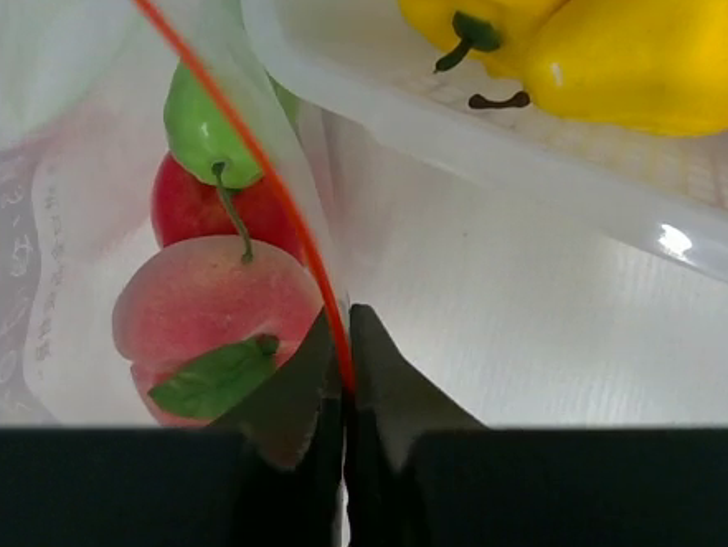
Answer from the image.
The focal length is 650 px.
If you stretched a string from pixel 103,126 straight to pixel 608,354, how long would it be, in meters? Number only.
0.291
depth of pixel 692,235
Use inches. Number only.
6.8
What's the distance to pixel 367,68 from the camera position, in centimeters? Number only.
21.1
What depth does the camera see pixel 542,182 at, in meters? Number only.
0.185
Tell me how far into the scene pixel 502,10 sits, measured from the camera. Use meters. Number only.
0.214
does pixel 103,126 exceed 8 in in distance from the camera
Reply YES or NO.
YES
